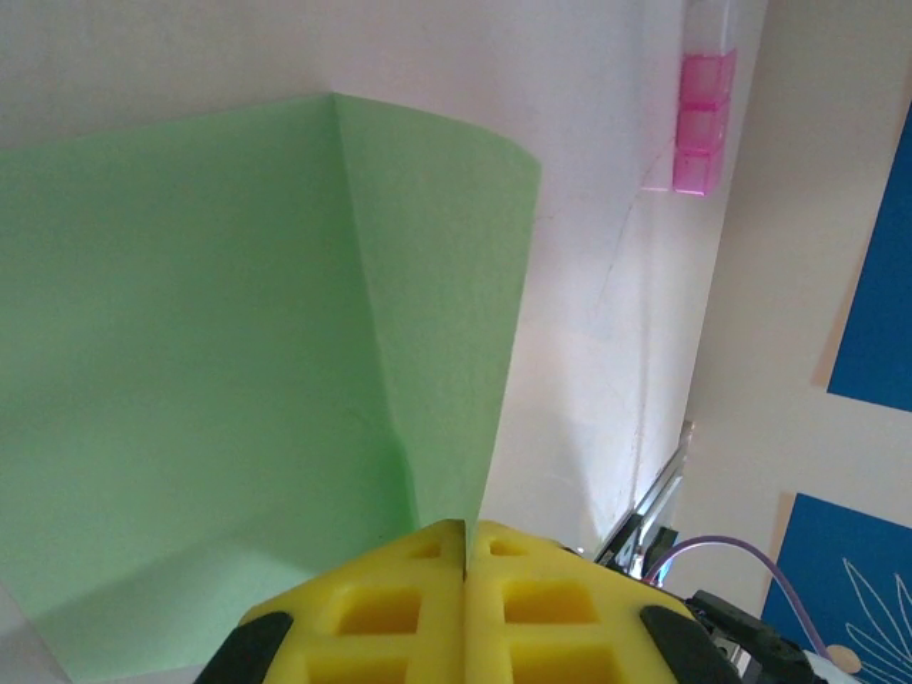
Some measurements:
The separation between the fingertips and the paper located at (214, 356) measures 6.8 centimeters.
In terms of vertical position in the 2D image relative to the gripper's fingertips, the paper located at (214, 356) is further up.
